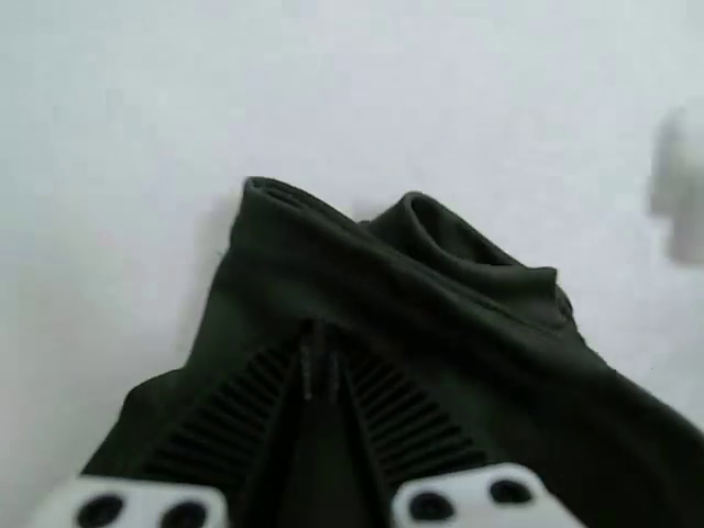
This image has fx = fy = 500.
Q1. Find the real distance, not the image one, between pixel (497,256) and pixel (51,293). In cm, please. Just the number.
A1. 15.9

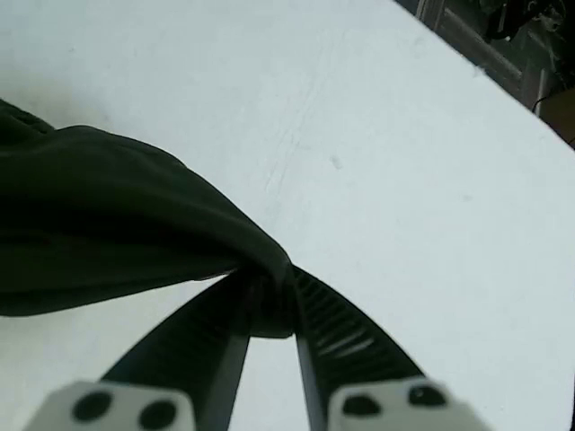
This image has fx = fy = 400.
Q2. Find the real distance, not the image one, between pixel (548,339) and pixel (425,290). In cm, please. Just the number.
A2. 16.5

